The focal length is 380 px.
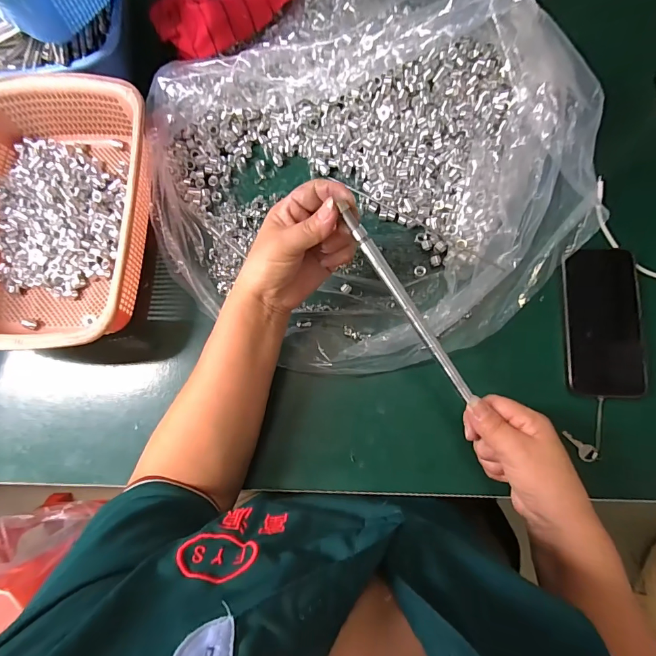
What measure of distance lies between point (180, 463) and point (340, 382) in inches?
6.94

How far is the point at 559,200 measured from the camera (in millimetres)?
419

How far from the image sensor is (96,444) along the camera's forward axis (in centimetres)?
40.7

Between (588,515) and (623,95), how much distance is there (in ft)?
1.647

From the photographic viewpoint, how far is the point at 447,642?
17.6cm

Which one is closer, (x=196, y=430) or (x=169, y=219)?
(x=196, y=430)

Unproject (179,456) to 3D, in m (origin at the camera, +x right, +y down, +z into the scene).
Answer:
(-0.126, 0.110, 0.324)

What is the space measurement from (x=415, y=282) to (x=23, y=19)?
49.4 cm

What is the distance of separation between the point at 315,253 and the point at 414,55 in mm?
279

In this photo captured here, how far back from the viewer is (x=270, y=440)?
0.408 metres

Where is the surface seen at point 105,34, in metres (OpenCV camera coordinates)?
(-0.249, -0.328, 0.438)

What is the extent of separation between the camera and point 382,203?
0.445 meters

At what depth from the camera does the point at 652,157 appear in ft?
1.517

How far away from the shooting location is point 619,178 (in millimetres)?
486

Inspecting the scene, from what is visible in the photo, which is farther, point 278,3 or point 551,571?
point 278,3

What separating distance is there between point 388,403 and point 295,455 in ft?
0.370

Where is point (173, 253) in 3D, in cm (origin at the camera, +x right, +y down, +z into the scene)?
(-17.2, -8.2, 43.1)

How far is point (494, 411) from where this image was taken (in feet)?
1.106

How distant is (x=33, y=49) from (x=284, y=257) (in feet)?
1.297

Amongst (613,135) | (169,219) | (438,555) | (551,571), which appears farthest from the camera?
(613,135)

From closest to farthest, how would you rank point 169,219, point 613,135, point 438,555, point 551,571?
point 438,555
point 551,571
point 169,219
point 613,135

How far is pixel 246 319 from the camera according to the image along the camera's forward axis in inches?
13.63

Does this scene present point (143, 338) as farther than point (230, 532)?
Yes
